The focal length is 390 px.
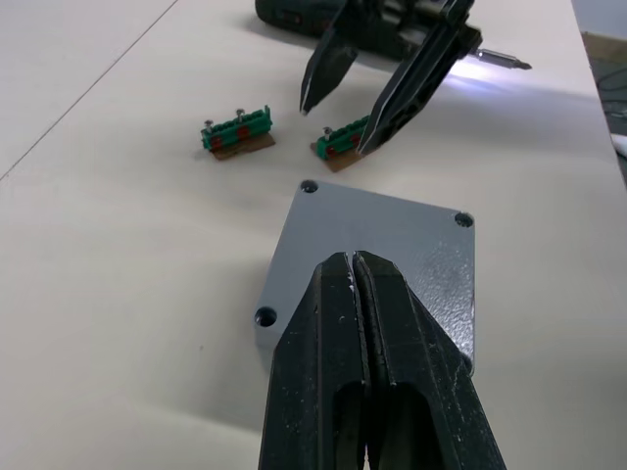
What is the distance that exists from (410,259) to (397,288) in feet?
0.240

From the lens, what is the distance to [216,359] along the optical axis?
0.178m

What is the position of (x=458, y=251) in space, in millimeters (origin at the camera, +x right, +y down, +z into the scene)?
(56, 7, 148)

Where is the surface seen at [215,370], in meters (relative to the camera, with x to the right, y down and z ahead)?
(-0.045, 0.062, 0.175)

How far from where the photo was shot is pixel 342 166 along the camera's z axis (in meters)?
0.255

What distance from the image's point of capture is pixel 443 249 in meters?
0.148

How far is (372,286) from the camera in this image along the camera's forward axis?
0.074m

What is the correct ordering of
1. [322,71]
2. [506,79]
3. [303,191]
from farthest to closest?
[506,79]
[322,71]
[303,191]

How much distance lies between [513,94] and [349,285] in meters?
0.321

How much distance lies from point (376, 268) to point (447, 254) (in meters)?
0.077

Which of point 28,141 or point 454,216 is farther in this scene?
point 28,141

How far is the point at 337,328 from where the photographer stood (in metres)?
0.064

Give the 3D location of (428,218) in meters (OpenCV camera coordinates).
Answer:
(0.047, -0.006, 0.157)

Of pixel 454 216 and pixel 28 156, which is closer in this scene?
pixel 454 216

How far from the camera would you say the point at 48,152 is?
0.252m

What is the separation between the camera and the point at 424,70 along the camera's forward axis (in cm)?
20.0

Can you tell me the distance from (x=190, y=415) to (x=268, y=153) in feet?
0.544

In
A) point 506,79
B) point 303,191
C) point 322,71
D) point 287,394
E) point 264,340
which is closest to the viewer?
point 287,394

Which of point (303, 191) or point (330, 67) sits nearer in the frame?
point (303, 191)

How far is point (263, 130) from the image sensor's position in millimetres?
265

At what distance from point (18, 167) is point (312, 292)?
258 mm

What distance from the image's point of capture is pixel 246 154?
260 millimetres

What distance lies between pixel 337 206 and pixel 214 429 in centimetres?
10.7
